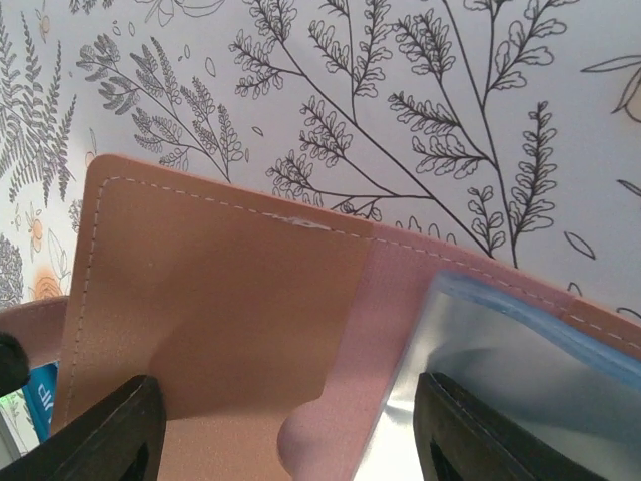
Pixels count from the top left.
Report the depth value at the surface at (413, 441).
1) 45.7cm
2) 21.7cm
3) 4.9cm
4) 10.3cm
4
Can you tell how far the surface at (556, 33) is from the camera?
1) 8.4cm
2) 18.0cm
1
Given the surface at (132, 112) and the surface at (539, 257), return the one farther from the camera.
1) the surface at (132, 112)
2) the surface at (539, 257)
1
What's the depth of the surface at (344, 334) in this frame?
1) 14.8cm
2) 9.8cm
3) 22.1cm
2
